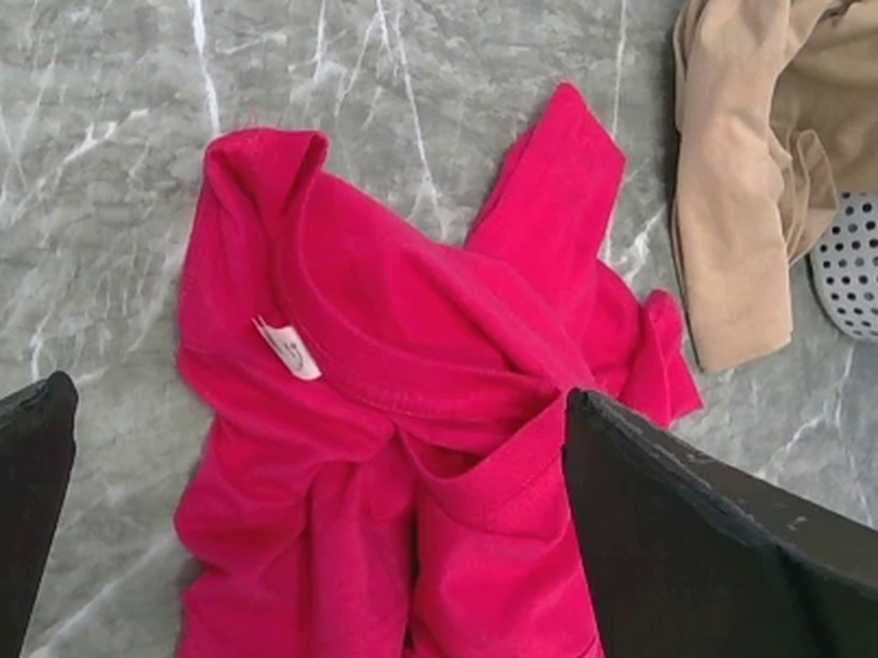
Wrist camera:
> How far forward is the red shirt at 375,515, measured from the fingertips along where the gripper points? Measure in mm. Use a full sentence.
The forward distance from the fingertips along the approach axis to the red shirt at 375,515 is 73 millimeters.
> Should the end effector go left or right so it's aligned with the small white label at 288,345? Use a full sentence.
To grasp the small white label at 288,345, the jaws have to slide left.
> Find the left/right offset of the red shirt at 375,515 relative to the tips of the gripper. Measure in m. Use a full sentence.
I need to move sideways to line up with the red shirt at 375,515, and the move is 0.015 meters to the right.
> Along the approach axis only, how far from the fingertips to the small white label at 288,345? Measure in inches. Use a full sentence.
Along the tool axis, the small white label at 288,345 sits beyond the tool tip by 4.6 inches.
